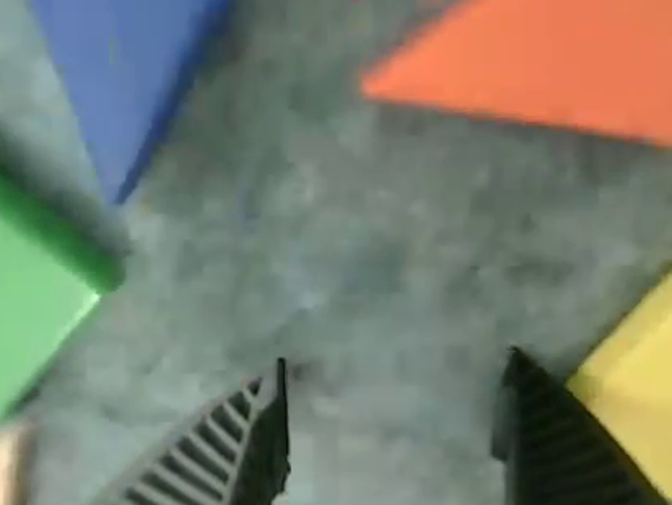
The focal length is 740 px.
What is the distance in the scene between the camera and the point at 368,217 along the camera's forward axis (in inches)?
4.14

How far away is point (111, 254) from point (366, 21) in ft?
0.162

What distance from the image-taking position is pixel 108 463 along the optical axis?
12.6cm

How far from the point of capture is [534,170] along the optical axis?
0.331ft

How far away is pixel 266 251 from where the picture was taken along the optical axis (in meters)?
0.108

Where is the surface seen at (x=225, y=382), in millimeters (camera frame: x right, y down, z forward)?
(-18, 21, 118)

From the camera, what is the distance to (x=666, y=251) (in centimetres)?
10.5

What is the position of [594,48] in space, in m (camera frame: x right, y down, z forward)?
(0.028, -0.022, 0.082)

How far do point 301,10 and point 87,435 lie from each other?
0.077 m

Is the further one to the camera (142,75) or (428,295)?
(428,295)

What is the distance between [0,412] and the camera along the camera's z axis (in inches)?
4.30

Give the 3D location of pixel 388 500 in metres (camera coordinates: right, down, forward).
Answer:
(0.009, 0.043, 0.127)

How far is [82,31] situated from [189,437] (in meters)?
0.052

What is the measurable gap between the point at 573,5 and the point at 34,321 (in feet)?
0.261

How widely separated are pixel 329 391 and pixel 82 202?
0.047m

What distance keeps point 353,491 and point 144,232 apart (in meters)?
0.057

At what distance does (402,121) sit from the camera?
9.9cm

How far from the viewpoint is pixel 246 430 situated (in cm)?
10.0

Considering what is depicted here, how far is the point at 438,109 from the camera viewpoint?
0.098 meters
